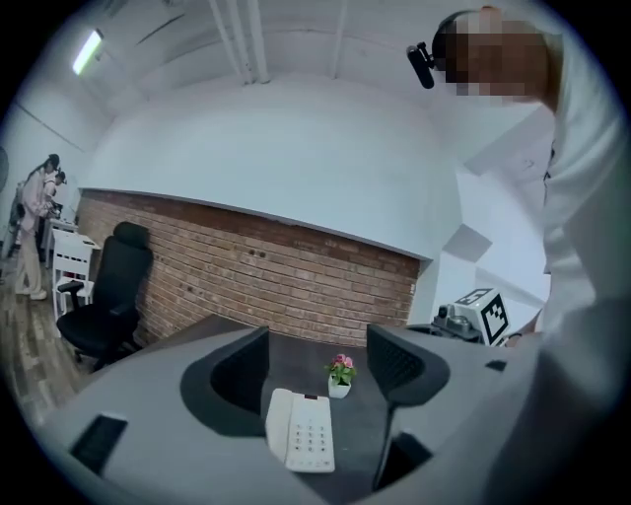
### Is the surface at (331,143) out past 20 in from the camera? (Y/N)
Y

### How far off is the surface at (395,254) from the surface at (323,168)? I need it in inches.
approximately 28.7 in

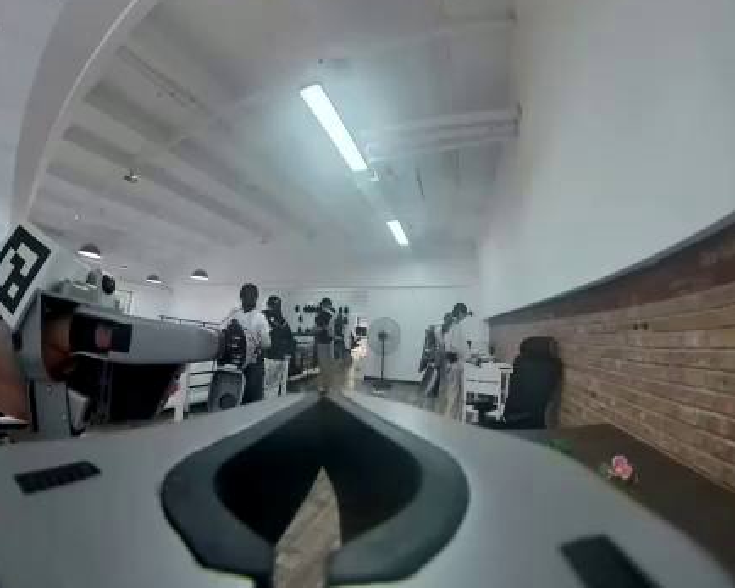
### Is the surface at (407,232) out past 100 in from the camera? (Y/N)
Y

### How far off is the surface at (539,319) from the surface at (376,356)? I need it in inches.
approximately 140.3 in

